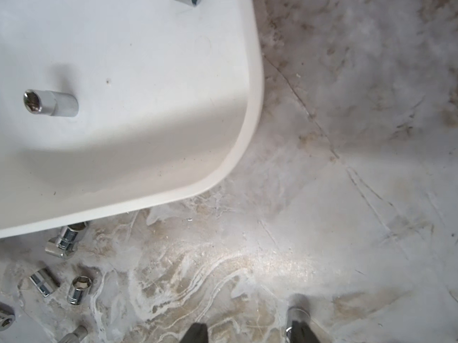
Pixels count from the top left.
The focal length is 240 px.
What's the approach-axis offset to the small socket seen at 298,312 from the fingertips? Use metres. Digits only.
0.073
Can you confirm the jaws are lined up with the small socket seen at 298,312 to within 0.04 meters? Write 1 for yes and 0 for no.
0
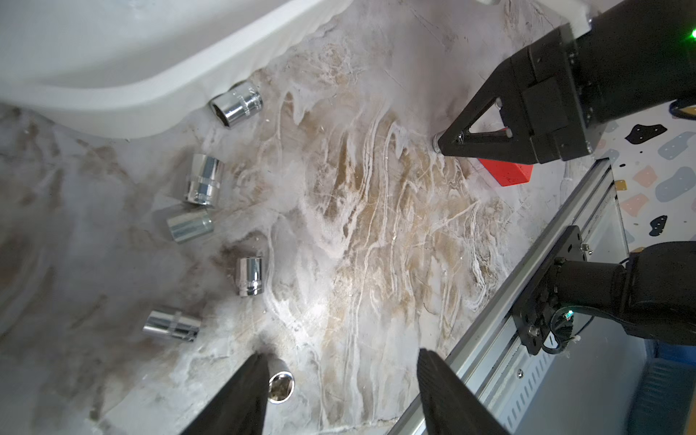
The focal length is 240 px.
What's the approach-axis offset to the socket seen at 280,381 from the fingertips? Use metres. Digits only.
0.023
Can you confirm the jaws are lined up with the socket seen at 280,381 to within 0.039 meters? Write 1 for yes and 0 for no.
0
